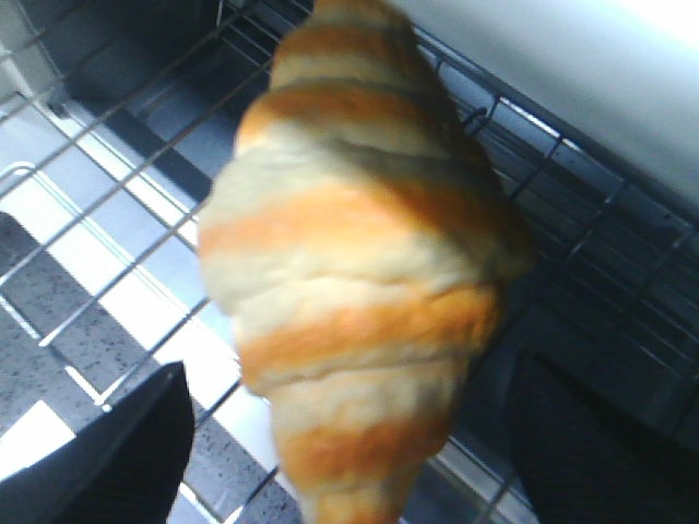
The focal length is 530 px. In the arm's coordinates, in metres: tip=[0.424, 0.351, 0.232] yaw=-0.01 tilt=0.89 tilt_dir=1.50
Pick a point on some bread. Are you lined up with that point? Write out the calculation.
Bread: pixel (350, 272)
Spot straight below the gripper: (357, 395)
Gap right in the image ≈ -0.002 m
Gap up in the image ≈ 0.019 m
Image right, in the arm's axes = (cos(yaw), sin(yaw)) = (cos(-0.01), sin(-0.01)) = (1.000, -0.010)
Image up, in the arm's axes = (-sin(yaw), cos(yaw)) = (0.010, 1.000)
Move = gap right × image right + gap up × image up = -0.002 × (1.000, -0.010) + 0.019 × (0.010, 1.000) = (-0.002, 0.019) m
New position = tip + move = (0.424, 0.351) + (-0.002, 0.019) = (0.422, 0.370) m
Length of the move = √((-0.002)² + 0.019²) = 0.019 m
Lined up (within 0.02 m)? 0.019 < 0.02, so yes
